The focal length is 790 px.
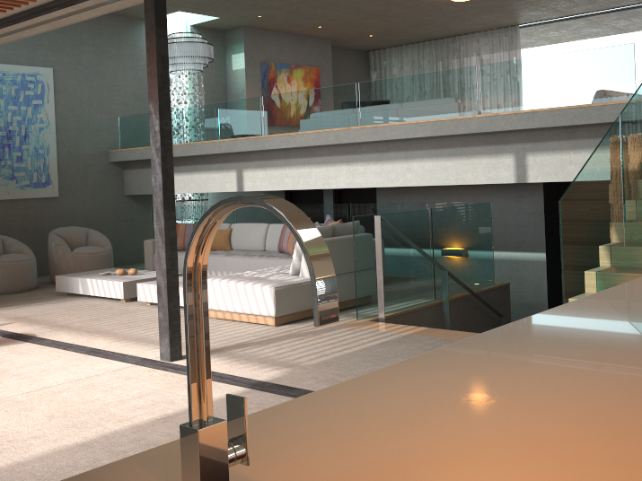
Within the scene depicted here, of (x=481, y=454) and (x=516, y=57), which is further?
(x=516, y=57)

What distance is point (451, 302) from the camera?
8677 mm

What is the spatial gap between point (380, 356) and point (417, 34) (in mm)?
12051

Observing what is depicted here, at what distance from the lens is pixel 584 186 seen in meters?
6.27

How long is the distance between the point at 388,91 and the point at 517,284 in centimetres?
318

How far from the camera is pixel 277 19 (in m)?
14.3

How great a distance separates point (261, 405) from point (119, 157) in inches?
349

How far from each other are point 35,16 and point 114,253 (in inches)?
271

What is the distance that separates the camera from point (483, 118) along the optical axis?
28.6ft

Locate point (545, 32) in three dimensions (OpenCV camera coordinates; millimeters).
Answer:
(4897, -4548, 17418)

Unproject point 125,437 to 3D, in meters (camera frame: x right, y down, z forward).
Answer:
(-1.08, 1.08, 4.38)

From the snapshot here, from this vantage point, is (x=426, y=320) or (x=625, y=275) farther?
(x=426, y=320)

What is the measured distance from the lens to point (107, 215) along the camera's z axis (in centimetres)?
1315

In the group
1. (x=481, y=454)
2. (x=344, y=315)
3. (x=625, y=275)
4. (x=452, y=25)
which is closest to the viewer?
(x=481, y=454)

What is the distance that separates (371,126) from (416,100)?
2.04 ft

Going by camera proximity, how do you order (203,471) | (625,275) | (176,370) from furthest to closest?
1. (625,275)
2. (176,370)
3. (203,471)

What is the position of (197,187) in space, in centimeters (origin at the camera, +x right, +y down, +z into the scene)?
(-193, -83, 1221)

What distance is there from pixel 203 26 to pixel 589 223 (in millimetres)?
10115

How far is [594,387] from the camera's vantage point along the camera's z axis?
1709mm

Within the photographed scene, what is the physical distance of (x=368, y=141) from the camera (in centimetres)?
971

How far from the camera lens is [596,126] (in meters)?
8.25

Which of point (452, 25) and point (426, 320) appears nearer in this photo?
point (426, 320)

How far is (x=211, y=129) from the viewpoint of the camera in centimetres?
1177
